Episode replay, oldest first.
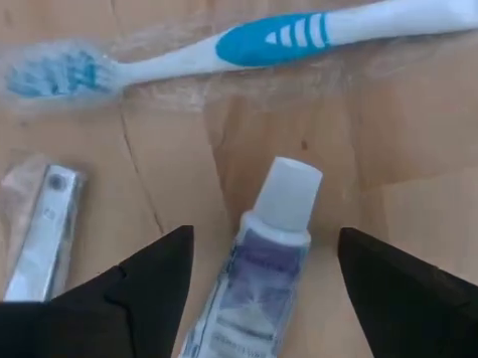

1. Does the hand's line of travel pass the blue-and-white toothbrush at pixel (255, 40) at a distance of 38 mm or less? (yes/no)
no
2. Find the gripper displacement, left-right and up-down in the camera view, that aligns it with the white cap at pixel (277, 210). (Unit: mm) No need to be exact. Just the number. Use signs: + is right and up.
[0, 12]
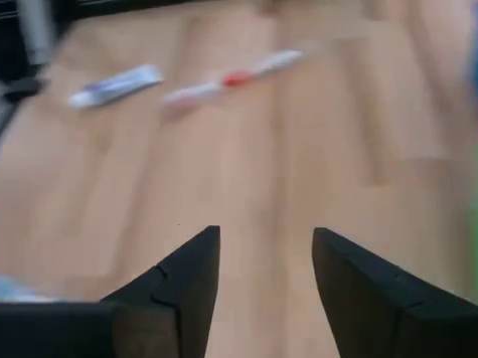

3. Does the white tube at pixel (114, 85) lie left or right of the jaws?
left
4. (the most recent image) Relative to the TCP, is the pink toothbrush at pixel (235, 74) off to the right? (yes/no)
no
